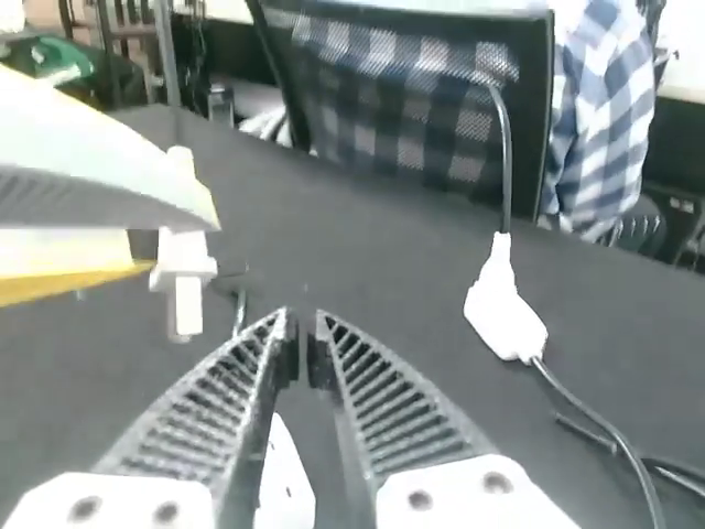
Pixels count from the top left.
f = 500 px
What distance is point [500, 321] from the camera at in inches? 12.0 inches
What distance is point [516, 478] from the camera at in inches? 3.1 inches
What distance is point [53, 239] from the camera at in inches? 5.0 inches
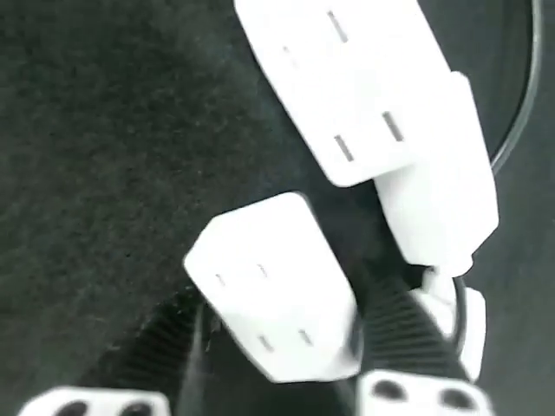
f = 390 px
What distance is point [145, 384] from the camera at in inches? 3.2 inches
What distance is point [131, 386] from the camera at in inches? 3.1 inches
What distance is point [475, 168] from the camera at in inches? 4.0 inches
